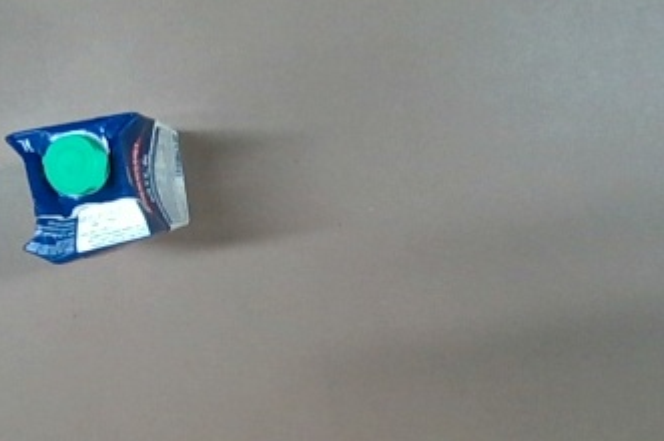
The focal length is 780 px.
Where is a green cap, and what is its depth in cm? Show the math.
Location: (79, 165)
Edges: (43, 165), (109, 165)
Apparent span = 109 - 43 = 66 px
Physical span ~ 3.5 cm
Depth = focal length * physical span / apparent span = 780 * 3.5 / 66 = 41.4 cm
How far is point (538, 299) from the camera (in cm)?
59.6
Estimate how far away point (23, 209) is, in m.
0.596
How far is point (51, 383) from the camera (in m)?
0.621
